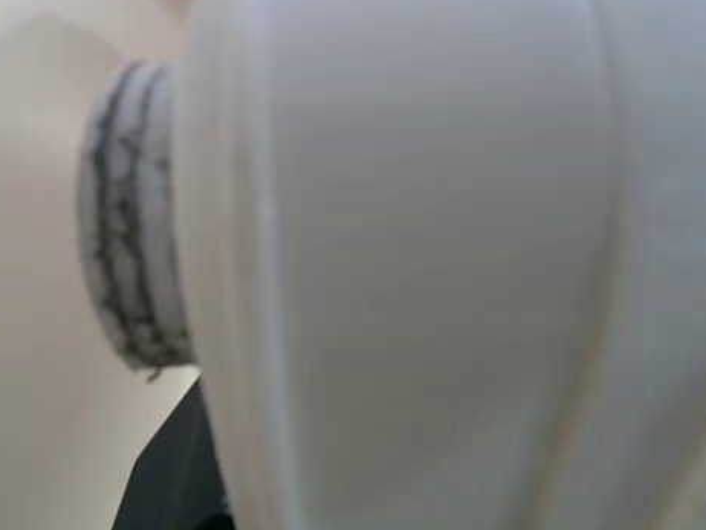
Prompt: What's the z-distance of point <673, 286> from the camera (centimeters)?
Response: 5.6

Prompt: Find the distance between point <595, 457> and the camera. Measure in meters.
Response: 0.061

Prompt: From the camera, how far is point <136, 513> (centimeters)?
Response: 6.0

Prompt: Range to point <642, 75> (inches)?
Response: 2.2

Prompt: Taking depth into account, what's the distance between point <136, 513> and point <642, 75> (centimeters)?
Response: 6.5

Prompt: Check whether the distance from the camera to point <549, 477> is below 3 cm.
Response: No

